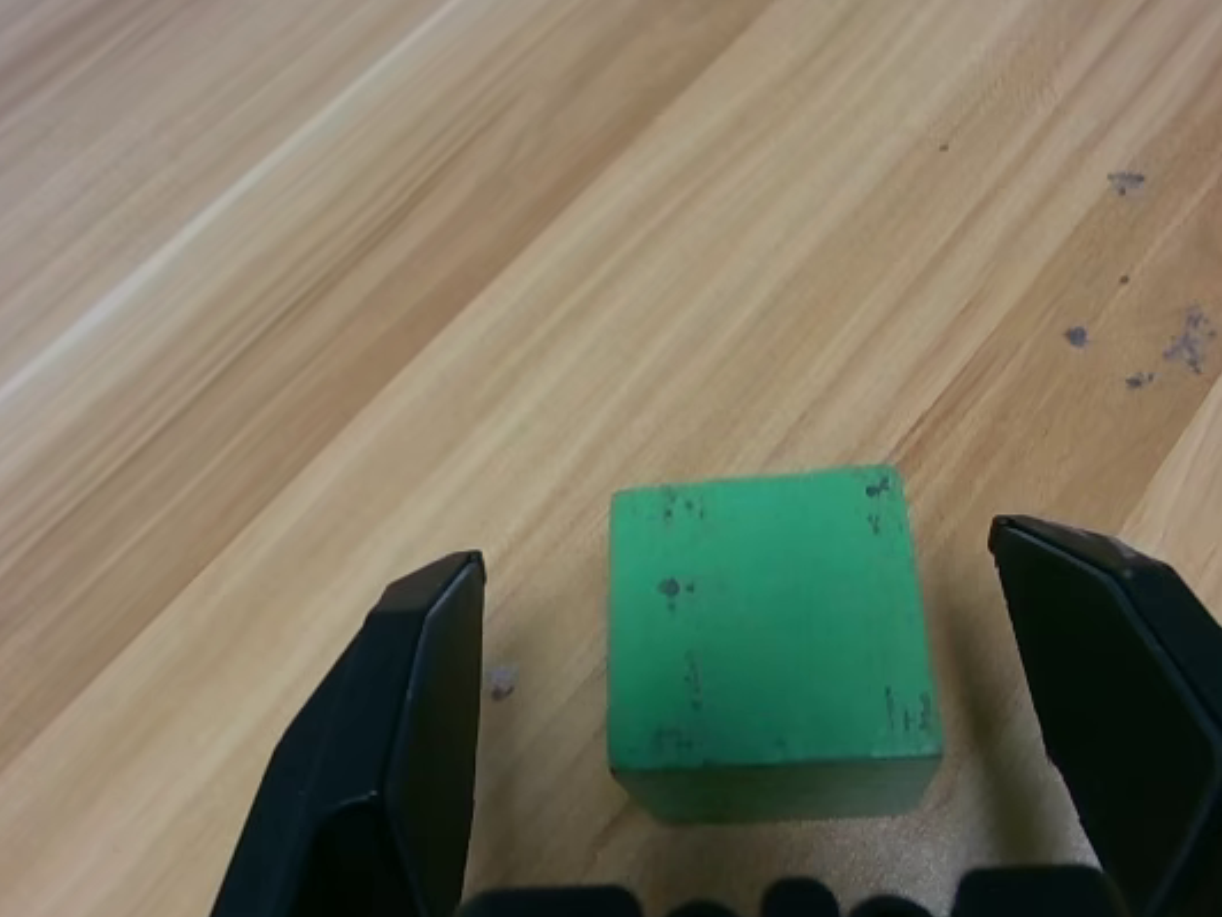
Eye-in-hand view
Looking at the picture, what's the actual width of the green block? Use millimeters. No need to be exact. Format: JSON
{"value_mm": 39}

